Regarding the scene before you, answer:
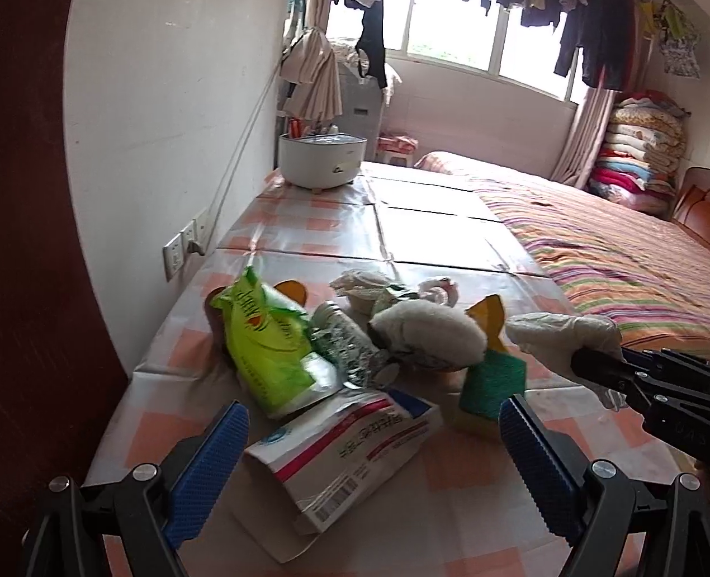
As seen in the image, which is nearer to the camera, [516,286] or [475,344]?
[475,344]

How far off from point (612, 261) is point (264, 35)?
4.627 feet

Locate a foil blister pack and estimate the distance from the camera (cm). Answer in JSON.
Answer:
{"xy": [346, 346], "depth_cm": 29.1}

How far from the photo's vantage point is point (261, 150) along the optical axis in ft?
4.635

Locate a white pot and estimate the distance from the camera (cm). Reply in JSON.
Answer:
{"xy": [321, 159], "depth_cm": 70.8}

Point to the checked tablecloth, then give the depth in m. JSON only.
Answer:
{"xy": [430, 553], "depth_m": 0.171}

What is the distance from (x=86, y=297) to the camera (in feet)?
0.832

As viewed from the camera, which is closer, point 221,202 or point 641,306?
point 641,306

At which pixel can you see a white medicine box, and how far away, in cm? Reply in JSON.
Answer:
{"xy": [346, 452], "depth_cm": 20.4}

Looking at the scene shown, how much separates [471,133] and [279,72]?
1.766m

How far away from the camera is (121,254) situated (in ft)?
1.725

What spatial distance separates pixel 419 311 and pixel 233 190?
1066mm

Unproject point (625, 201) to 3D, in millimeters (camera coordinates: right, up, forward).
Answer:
(2079, 714, 1999)

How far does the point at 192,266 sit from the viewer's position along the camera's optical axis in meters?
0.864

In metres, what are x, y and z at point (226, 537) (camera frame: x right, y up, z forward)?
(-0.085, -0.157, 0.166)

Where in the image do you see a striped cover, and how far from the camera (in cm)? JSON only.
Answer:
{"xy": [626, 268], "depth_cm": 63.3}

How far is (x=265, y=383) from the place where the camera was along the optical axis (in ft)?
0.716

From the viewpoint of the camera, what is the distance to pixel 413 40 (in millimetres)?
2184

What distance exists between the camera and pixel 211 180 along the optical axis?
0.922 m

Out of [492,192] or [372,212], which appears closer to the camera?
[372,212]

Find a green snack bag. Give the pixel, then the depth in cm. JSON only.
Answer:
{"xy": [263, 340], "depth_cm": 22.9}

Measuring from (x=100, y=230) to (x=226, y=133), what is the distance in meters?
0.646

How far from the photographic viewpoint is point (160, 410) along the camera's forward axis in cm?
23.9
